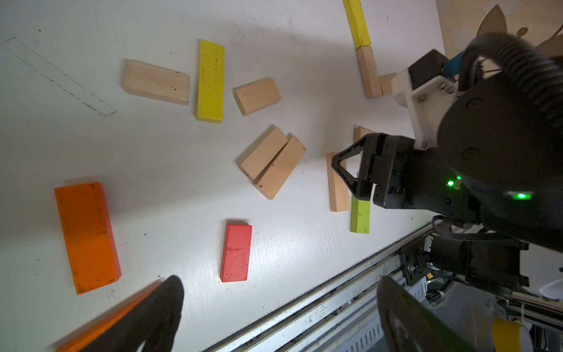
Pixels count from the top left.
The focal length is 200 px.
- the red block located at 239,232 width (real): 0.030 meters
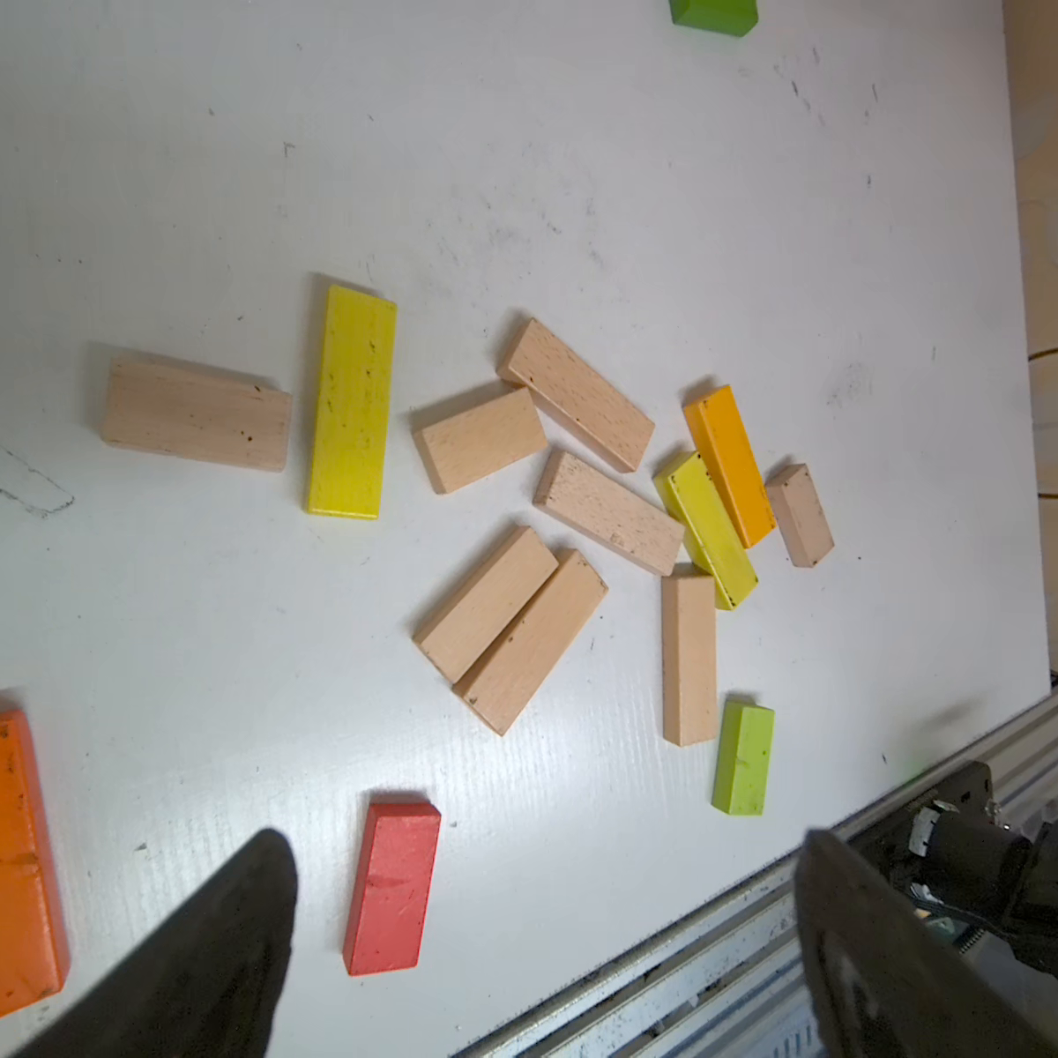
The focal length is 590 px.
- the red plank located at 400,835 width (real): 0.032 meters
